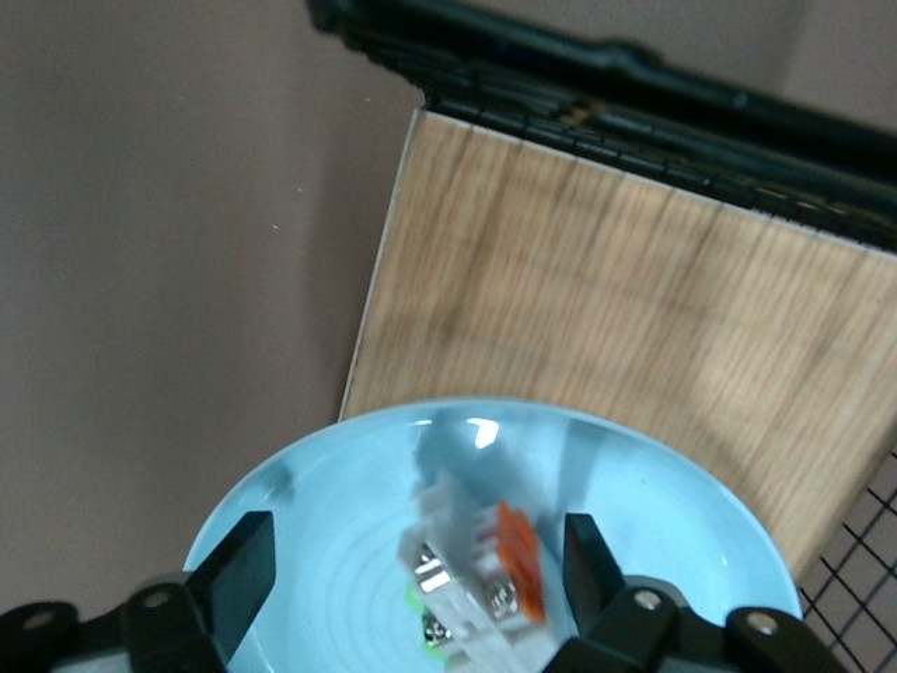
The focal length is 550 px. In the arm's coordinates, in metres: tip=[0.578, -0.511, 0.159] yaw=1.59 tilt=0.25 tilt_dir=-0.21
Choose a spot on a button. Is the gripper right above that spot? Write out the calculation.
Button: at (468, 583)
Where the gripper would land: (418, 547)
Error right in the image ≈ 0.015 m
Error up in the image ≈ 0.006 m (measured parallel to the ground, though from here the point appears below the landing spot)
Image right, in the arm's axes = (cos(yaw), sin(yaw)) = (cos(1.59), sin(1.59)) = (-0.019, 1.000)
Image up, in the arm's axes = (-sin(yaw), cos(yaw)) = (-1.000, -0.019)
Move = error right × image right + error up × image up = 0.015 × (-0.019, 1.000) + 0.006 × (-1.000, -0.019) = (-0.006, 0.015) m
Target = tip + move = (0.578, -0.511) + (-0.006, 0.015) = (0.572, -0.496) m
Distance to move = √((-0.006)² + 0.015²) = 0.016 m
Lined up (within 0.02 m)? 0.016 < 0.02, so yes
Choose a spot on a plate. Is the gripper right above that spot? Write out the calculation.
Plate: at (323, 491)
Where the gripper would land: (418, 547)
Error right in the image ≈ -0.028 m
Error up in the image ≈ 0.019 m
Image right, in the arm's axes = (cos(yaw), sin(yaw)) = (cos(1.59), sin(1.59)) = (-0.019, 1.000)
Image up, in the arm's axes = (-sin(yaw), cos(yaw)) = (-1.000, -0.019)
Move = error right × image right + error up × image up = -0.028 × (-0.019, 1.000) + 0.019 × (-1.000, -0.019) = (-0.018, -0.028) m
Target = tip + move = (0.578, -0.511) + (-0.018, -0.028) = (0.560, -0.539) m
Distance to move = √((-0.018)² + (-0.028)²) = 0.033 m
Lined up (within 0.02 m)? 0.033 ≥ 0.02, so no
